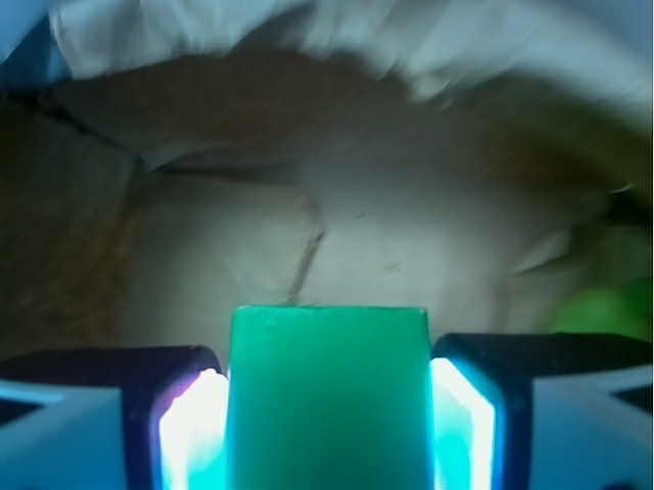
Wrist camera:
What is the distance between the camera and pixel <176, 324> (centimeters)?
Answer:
Its depth is about 19.8 cm.
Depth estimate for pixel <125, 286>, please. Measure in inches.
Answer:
Pixel <125, 286> sits about 8.0 in away.
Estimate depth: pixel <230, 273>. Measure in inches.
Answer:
Somewhere near 7.9 in.
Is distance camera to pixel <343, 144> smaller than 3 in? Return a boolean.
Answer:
false
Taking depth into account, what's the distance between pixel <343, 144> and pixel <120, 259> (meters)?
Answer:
Approximately 0.153 m.
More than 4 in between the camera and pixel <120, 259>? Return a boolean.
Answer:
true
